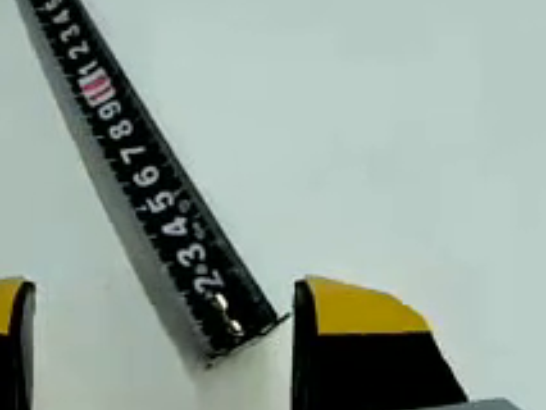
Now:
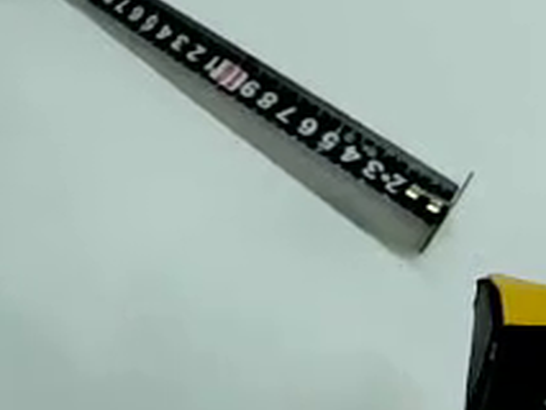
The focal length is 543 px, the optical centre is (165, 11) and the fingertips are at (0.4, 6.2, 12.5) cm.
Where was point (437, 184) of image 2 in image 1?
[255, 301]
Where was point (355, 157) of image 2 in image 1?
[179, 232]
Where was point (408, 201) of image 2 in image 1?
[211, 309]
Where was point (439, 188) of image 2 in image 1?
[255, 307]
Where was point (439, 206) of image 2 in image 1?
[242, 331]
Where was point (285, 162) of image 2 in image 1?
[112, 211]
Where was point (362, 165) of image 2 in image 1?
[182, 245]
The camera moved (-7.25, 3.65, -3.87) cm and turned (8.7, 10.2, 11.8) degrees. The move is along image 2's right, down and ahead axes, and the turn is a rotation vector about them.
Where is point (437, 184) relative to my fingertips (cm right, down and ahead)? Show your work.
Match in image 1: (255, 301)
Lens distortion: significant, but it mostly cancels in the depth
Corrected for the turn = (255, 301) rotated by (-8.7, -10.2, -11.8) degrees = (232, 390)
Disparity in y = 390 - 184 = 206 px
Pixels from centre = 390 - 11 = 379 px
Depth = (focal length * move down - pixels from centre * move ahead) / disparity = (543 * 3.65 - 379 * (-3.87)) / 206 = (1981.95 - (-1466.73)) / 206 = 3448.68 / 206 = 16.7 cm
Right of the camera: about 9.6 cm
Down from the camera: about 6.1 cm
Offset = (right, down, depth) - fingertips = (9.6, 6.1, 16.7) - (0.4, 6.2, 12.5) = (9.2, -0.1, 4.2) cm
Would the fingertips close on that exact spot? no
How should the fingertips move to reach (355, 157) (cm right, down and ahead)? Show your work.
Match in image 1: (179, 232)
Lens distortion: significant, but it mostly cancels in the depth
Corrected for the turn = (179, 232) rotated by (-8.7, -10.2, -11.8) degrees = (137, 338)
Disparity in x = 137 - 355 = -218 px
Pixels from centre = 137 - 165 = -28 px
Depth = (focal length * move right - pixels from centre * move ahead) / disparity = (543 * (-7.25) - (-28) * (-3.87)) / (-218) = (-3936.75 - 108.36) / (-218) = -4045.11 / (-218) = 18.6 cm
Right of the camera: about 7.0 cm
Down from the camera: about 5.4 cm
Offset = (right, down, depth) - fingertips = (7.0, 5.4, 18.6) - (0.4, 6.2, 12.5) = (6.6, -0.8, 6.1) cm
Would the fingertips close on that exact spot? no
